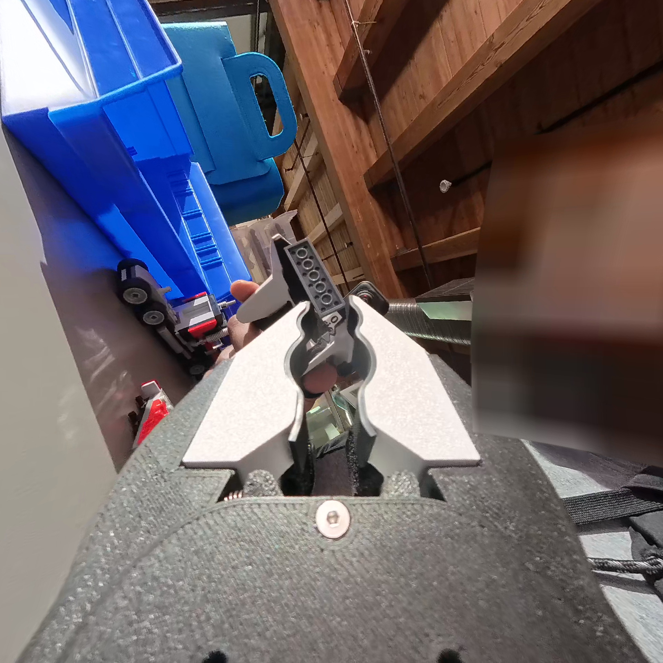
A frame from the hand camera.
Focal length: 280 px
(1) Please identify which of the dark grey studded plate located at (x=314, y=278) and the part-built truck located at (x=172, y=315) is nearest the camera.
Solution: dark grey studded plate
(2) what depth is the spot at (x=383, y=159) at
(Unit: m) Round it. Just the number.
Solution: 3.39
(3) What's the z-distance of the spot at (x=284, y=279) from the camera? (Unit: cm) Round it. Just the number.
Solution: 21
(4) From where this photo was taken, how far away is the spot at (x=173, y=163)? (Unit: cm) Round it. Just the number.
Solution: 43
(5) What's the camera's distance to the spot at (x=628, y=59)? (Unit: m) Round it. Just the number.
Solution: 1.61
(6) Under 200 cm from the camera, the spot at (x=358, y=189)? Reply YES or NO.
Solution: NO.
